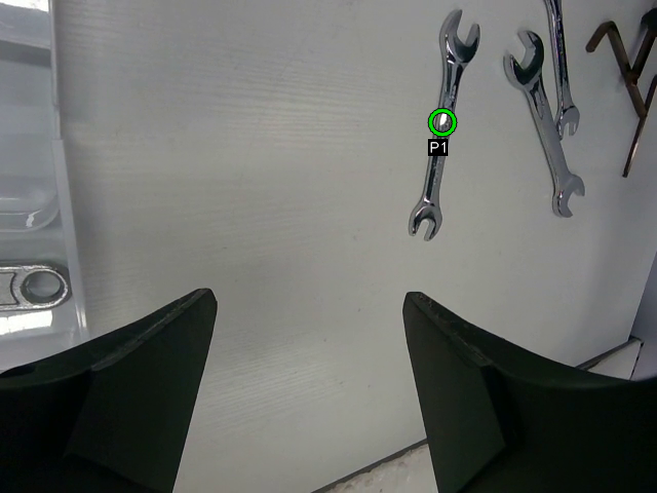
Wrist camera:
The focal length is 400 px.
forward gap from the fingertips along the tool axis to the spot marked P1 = 21 cm
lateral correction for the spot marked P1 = right
